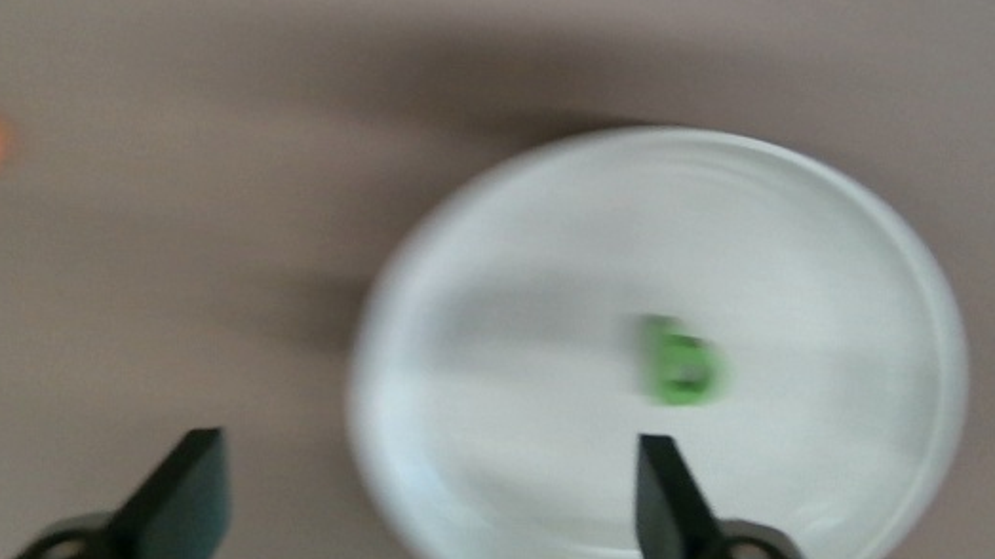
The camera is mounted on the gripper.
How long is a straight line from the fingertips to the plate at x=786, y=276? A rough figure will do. about 0.14 metres
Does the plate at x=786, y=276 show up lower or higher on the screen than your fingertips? higher
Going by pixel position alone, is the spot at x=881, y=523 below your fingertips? yes
